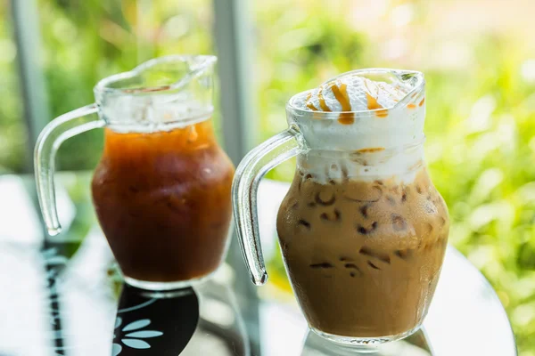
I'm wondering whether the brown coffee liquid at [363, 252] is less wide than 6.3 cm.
No
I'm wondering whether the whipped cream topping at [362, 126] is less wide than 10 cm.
Yes
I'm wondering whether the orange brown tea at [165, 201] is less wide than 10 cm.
Yes
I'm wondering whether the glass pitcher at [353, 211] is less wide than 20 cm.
Yes
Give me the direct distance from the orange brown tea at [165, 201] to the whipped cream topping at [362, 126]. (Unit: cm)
15.7 cm
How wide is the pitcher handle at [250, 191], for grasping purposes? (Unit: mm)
14 mm
